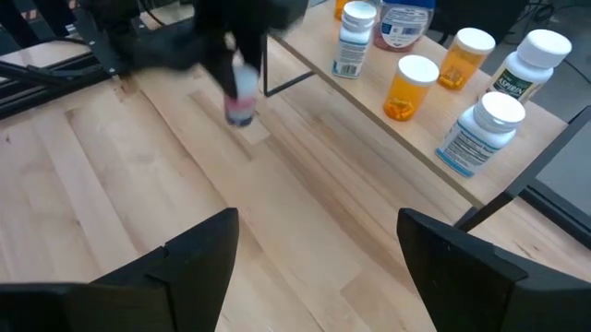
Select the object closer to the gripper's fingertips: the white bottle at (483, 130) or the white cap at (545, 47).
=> white bottle
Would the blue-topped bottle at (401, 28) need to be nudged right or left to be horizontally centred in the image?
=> left
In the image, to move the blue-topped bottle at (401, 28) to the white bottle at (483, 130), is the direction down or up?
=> down
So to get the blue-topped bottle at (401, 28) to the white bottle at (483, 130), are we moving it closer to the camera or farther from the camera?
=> closer
